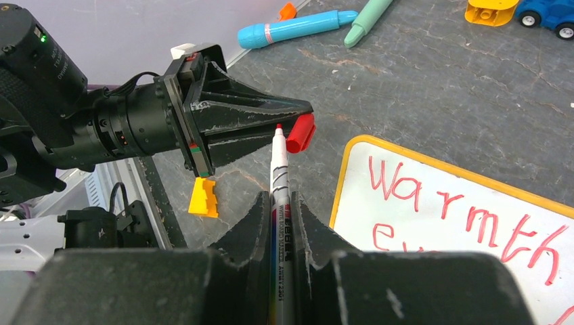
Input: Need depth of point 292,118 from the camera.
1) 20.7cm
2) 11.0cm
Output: 1
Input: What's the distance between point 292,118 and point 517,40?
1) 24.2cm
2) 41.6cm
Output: 2
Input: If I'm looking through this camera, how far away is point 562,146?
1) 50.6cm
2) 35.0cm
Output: 2
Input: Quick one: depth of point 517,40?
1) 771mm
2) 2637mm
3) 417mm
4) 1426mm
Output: 3
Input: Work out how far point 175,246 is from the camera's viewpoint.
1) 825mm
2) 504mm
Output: 2
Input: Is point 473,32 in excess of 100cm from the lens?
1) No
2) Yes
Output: 1
